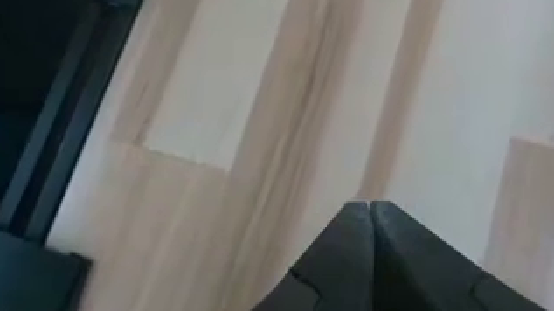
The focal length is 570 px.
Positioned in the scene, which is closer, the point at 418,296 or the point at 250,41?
the point at 418,296

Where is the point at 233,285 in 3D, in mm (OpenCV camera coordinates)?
(-14, 42, 188)

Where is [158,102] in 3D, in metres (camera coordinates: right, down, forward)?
(-0.042, -0.019, 0.207)

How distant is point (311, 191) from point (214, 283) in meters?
0.044

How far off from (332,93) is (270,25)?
3.5cm

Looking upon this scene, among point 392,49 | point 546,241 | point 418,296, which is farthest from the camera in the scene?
point 392,49

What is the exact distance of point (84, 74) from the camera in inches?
8.44

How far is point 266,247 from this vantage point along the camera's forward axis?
0.618 feet

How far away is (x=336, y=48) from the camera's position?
20.0cm

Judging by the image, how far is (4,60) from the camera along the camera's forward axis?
45.7 cm

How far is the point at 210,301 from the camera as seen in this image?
18.8cm

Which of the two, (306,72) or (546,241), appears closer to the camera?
(546,241)

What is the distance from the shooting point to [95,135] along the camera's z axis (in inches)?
8.19

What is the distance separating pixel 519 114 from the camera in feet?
0.604

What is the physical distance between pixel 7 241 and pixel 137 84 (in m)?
0.068

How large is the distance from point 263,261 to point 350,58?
76 mm

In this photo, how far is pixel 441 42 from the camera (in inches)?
7.65

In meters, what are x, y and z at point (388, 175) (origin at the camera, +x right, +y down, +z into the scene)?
(0.037, 0.007, 0.187)

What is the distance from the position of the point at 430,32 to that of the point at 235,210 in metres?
0.092

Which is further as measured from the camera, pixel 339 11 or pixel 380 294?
pixel 339 11

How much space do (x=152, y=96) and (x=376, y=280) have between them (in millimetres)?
139

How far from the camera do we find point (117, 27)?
21.7 centimetres

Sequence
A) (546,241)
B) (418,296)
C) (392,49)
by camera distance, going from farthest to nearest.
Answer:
(392,49) → (546,241) → (418,296)
